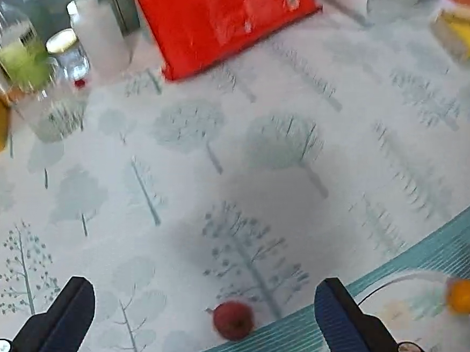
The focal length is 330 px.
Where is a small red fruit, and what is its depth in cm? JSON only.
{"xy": [233, 319], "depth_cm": 23.9}
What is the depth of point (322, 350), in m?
0.238
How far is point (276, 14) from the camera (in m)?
0.414
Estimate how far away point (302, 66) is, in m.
0.411
